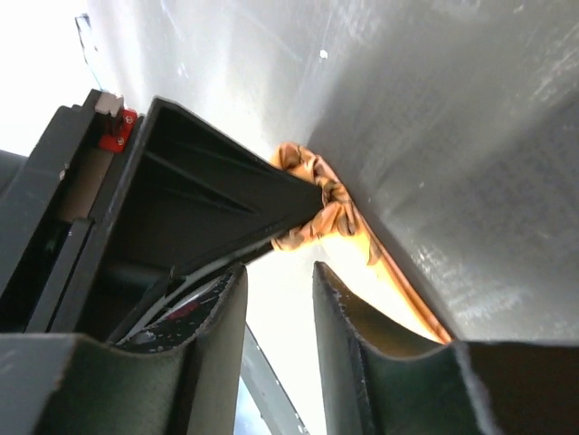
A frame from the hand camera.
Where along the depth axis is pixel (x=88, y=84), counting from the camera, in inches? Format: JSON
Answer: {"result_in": 25.0}
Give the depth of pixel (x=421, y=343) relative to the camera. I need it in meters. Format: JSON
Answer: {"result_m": 0.070}
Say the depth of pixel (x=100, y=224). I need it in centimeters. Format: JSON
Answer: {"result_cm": 10.4}
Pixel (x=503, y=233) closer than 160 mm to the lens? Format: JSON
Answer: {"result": true}
